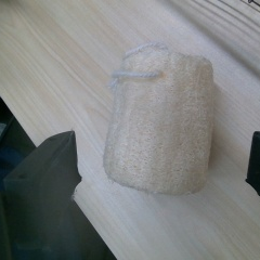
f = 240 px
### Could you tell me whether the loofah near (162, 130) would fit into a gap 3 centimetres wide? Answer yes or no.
no

